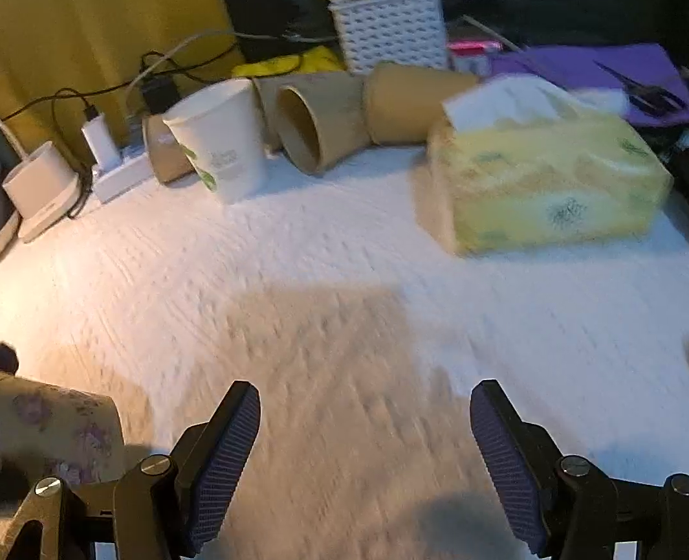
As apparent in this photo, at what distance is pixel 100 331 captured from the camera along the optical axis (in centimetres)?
23.1

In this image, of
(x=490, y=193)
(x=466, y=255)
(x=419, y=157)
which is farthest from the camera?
(x=419, y=157)

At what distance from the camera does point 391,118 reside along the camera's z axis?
0.27 m

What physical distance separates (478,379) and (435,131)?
0.463 ft

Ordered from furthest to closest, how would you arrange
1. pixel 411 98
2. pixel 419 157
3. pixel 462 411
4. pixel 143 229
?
pixel 143 229 > pixel 419 157 > pixel 411 98 > pixel 462 411

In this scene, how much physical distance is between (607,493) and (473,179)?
145mm

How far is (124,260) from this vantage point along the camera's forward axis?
0.28m

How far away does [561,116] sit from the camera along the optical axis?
174mm

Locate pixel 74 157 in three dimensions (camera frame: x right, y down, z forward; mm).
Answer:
(-344, -154, 402)

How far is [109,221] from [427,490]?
359mm

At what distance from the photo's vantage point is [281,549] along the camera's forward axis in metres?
0.12

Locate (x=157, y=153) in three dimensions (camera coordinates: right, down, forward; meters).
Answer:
(-0.171, -0.114, 0.321)

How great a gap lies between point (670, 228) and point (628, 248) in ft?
0.13

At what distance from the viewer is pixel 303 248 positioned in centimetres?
24.2

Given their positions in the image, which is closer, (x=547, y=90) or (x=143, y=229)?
(x=547, y=90)

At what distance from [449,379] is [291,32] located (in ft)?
1.50

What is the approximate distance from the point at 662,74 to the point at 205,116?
39.2cm

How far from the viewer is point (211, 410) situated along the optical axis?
174mm

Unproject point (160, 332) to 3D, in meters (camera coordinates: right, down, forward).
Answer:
(-0.110, 0.031, 0.218)

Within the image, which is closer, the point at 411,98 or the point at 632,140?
the point at 632,140

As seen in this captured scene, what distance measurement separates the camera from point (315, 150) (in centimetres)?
31.1

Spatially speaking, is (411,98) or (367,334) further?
(411,98)

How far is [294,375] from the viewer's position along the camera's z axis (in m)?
0.18
